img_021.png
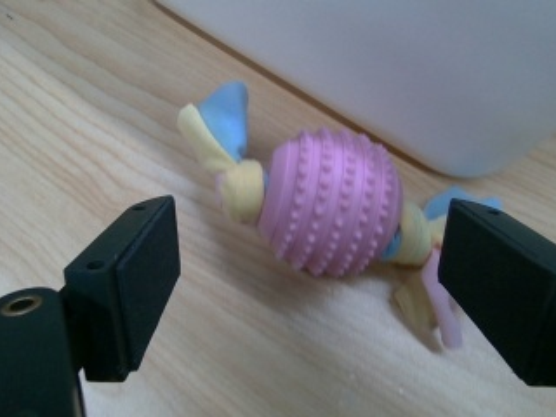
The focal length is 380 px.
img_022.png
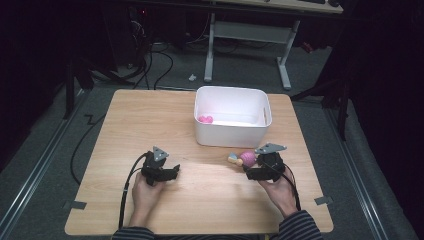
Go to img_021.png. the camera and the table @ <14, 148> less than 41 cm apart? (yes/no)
yes
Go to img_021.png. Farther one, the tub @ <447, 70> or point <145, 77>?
point <145, 77>
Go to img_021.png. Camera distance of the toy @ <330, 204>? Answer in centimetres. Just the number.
12.3
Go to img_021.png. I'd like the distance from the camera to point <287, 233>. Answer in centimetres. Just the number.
13.0
